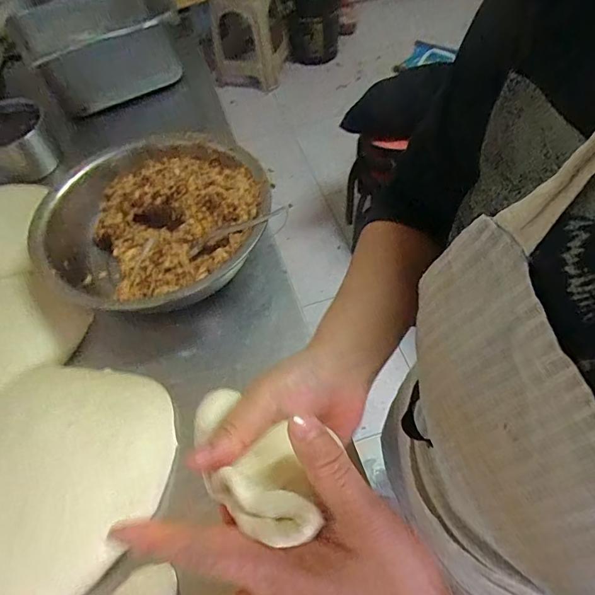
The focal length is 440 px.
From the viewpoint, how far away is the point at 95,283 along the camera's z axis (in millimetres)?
708

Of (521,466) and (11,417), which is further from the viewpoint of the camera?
(11,417)

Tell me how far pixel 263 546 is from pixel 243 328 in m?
0.459

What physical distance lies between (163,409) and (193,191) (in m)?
0.343

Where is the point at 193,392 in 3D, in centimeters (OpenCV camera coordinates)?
(-14.2, 13.0, 60.0)

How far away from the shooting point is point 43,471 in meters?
0.497

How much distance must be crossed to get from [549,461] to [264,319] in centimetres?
48.3

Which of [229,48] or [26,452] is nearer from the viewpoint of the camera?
[26,452]

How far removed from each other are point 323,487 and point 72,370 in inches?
20.10

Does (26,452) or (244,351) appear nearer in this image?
(26,452)

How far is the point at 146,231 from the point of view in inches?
28.90

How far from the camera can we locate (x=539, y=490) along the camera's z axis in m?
0.219

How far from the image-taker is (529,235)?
22.2cm

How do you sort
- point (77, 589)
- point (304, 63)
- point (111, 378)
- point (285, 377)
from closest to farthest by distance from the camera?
point (285, 377) < point (77, 589) < point (111, 378) < point (304, 63)

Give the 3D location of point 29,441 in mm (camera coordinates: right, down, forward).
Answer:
(-308, 165, 507)

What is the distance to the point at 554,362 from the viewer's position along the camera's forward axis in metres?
0.212

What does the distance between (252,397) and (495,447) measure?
5.47 inches

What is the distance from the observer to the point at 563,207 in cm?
20.6

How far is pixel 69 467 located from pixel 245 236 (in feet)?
1.190

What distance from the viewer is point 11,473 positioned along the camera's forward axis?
0.489 metres

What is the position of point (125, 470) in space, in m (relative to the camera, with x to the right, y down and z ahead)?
(-0.205, 0.207, 0.527)

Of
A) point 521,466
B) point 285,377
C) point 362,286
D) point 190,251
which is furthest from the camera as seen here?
point 190,251

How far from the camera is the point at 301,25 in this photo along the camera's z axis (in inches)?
90.95
